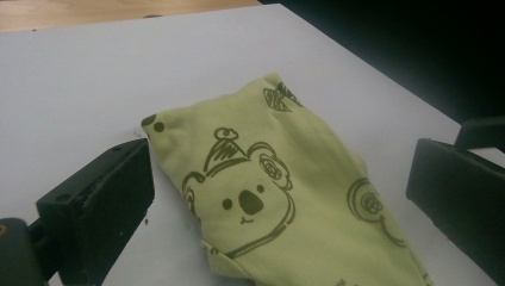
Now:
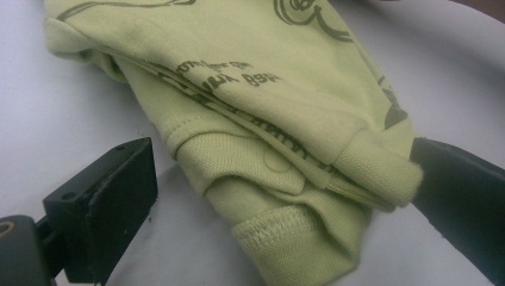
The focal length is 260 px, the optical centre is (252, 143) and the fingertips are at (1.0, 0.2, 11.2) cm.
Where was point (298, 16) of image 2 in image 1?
[366, 215]
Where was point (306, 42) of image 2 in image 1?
[372, 241]
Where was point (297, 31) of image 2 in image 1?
[364, 228]
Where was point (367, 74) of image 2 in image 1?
[416, 272]
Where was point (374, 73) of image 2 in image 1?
[420, 270]
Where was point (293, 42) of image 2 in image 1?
[362, 239]
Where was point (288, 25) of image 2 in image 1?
[358, 220]
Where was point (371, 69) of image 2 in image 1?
[418, 268]
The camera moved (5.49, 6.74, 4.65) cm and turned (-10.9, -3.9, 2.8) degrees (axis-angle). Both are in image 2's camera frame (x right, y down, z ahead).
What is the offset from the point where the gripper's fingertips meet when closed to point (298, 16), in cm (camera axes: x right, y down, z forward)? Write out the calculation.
In image 1: (366, 215)
Lens distortion: small
With the camera's turn undone = (366, 215) rotated by (10.9, 3.9, -2.8) degrees = (386, 159)
Shift in y = 159 - 16 = 143 px
Pixels from centre = 159 - 143 = 16 px
Depth = (focal length · move down - pixels from centre · move ahead) / shift = (260 · 6.74 - 16 · 4.65) / 143 = (1752.4 - 74.4) / 143 = 1678 / 143 = 11.7 cm
Right of the camera = (x - centre x) · depth / focal length = (298 - 252) · 11.7 / 260 = 2.1 cm
Down from the camera = (y - centre y) · depth / focal length = (16 - 143) · 11.7 / 260 = -5.7 cm
From the fingertips = (right, down, depth) - fingertips = (2.1, -5.7, 11.7) - (1.0, 0.2, 11.2) = (1.1, -5.9, 0.5) cm
Between the fingers? no
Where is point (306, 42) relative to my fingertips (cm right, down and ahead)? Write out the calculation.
In image 1: (372, 241)
Lens distortion: small
With the camera's turn undone = (372, 241) rotated by (10.9, 3.9, -2.8) degrees = (391, 184)
Shift in y = 184 - 42 = 142 px
Pixels from centre = 184 - 143 = 41 px
Depth = (focal length · move down - pixels from centre · move ahead) / shift = (260 · 6.74 - 41 · 4.65) / 142 = (1752.4 - 190.65) / 142 = 1561.75 / 142 = 11.0 cm
Right of the camera = (x - centre x) · depth / focal length = (306 - 252) · 11.0 / 260 = 2.3 cm
Down from the camera = (y - centre y) · depth / focal length = (42 - 143) · 11.0 / 260 = -4.3 cm
From the fingertips = (right, down, depth) - fingertips = (2.3, -4.3, 11.0) - (1.0, 0.2, 11.2) = (1.3, -4.5, -0.2) cm
Between the fingers? no
